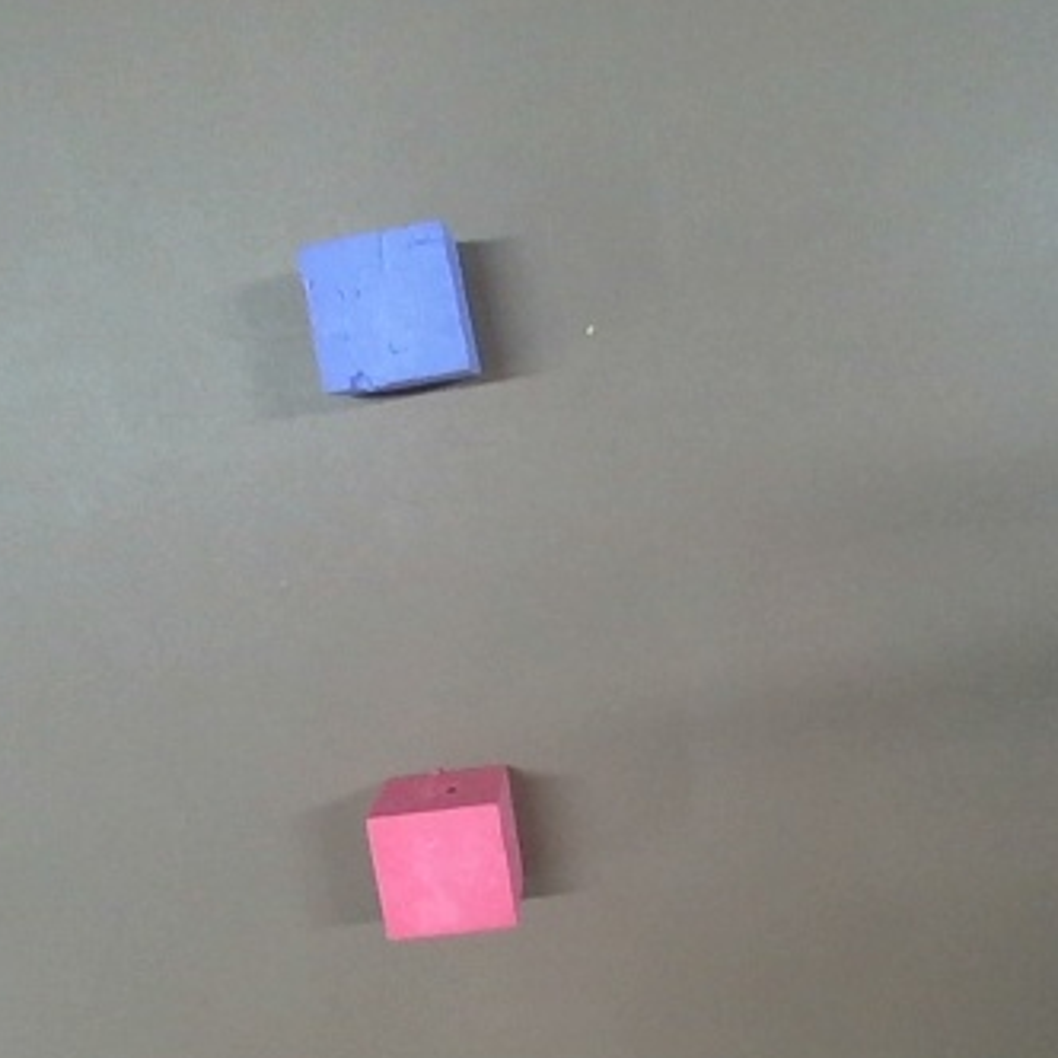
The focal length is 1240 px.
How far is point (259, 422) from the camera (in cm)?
56.4
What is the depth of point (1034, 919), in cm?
61.8
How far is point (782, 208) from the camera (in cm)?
54.1
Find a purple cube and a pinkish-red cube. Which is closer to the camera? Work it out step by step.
Purple cube: at (387, 310), depth ~ 49.8 cm
Pinkish-red cube: at (444, 855), depth ~ 55.3 cm
Comparison: 49.8 < 55.3
Answer: purple cube
